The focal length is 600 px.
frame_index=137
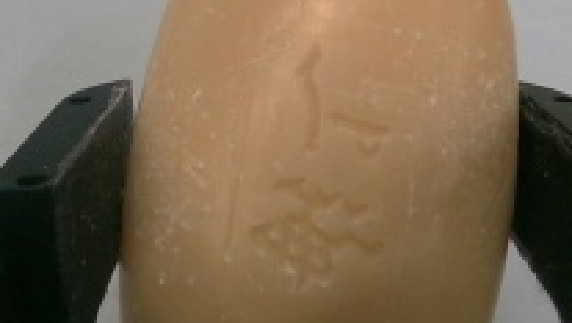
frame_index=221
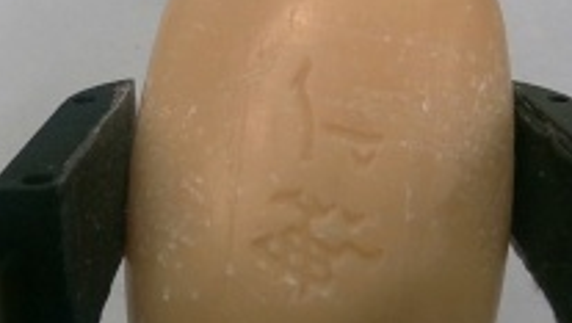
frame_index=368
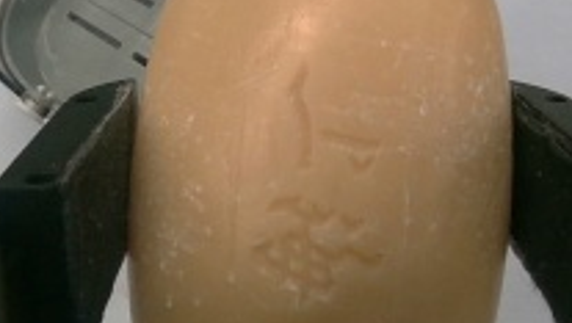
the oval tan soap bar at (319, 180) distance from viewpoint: 8.0 cm
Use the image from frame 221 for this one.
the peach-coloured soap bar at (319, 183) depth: 8.1 cm
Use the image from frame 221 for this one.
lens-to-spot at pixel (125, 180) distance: 9.6 cm
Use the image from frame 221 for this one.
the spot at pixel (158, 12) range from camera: 20.2 cm
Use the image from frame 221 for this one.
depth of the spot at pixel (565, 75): 19.3 cm
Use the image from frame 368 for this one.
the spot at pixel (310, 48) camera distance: 8.2 cm
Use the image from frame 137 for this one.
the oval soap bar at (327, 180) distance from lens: 8.0 cm
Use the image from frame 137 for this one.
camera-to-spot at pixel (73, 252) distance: 7.8 cm
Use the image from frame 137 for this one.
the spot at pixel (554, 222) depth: 8.8 cm
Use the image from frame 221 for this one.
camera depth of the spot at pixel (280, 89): 8.2 cm
